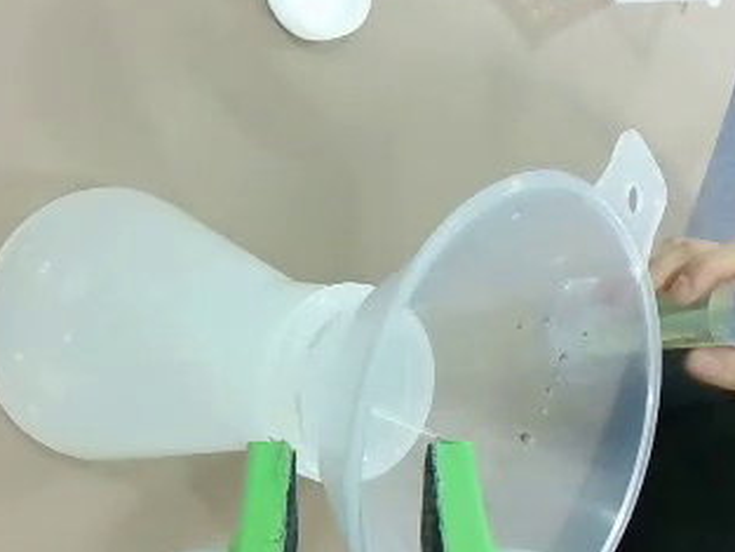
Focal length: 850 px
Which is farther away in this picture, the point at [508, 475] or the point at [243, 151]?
point at [243, 151]

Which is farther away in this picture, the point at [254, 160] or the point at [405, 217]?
point at [405, 217]

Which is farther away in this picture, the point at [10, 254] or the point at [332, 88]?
point at [332, 88]

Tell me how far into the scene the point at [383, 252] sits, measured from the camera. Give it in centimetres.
41.7

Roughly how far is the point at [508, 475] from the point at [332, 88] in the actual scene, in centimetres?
24.3

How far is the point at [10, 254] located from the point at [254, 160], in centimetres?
11.7

